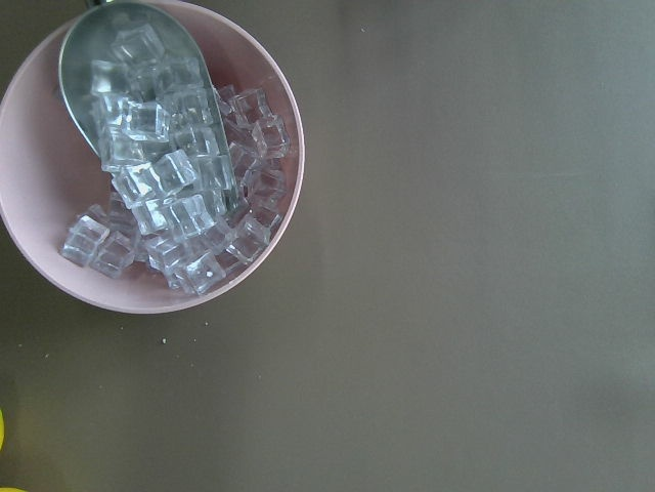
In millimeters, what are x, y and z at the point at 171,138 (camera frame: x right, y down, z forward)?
(-101, -68, 304)

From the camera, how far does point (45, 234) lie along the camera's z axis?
1.045 ft

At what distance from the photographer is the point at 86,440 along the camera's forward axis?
0.386 meters

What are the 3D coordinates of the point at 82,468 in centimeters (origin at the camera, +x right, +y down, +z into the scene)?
(-20.1, 18.3, 38.5)

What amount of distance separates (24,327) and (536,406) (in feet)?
1.392

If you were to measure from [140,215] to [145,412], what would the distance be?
0.177m

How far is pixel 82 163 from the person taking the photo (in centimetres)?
36.0

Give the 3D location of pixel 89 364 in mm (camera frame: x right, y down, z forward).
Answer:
(-197, 98, 389)

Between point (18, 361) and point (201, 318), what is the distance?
15.6cm

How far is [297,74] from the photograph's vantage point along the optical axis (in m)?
0.395

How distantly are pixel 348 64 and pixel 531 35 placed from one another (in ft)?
0.506

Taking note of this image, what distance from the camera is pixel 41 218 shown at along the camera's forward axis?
322 millimetres

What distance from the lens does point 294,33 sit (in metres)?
0.397

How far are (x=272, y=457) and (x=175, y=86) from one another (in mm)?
290

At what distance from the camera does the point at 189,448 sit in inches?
15.14

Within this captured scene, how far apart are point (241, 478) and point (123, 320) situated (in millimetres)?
160

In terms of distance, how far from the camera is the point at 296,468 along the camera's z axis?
1.254ft

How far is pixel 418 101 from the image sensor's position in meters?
0.393
